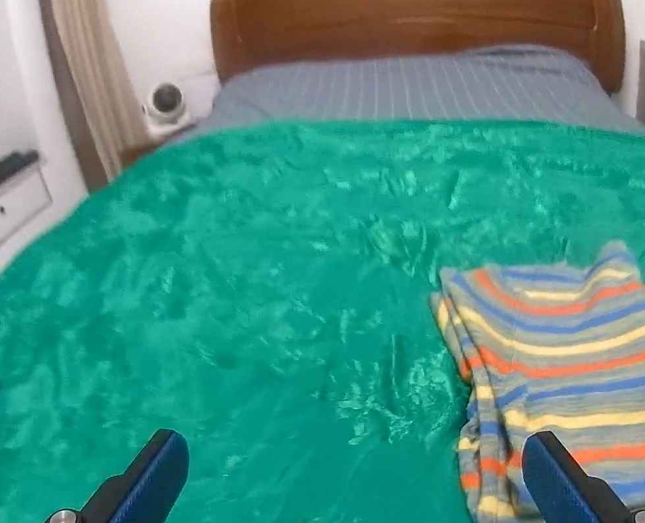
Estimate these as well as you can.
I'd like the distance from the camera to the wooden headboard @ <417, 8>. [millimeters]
1383 millimeters

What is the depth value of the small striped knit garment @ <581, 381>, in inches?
9.3 inches

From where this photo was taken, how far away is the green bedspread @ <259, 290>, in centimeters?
40.2 centimeters

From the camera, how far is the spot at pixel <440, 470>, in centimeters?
21.2 centimeters

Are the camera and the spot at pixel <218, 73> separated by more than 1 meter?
yes

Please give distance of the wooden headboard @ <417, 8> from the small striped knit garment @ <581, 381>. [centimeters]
162.5 centimeters

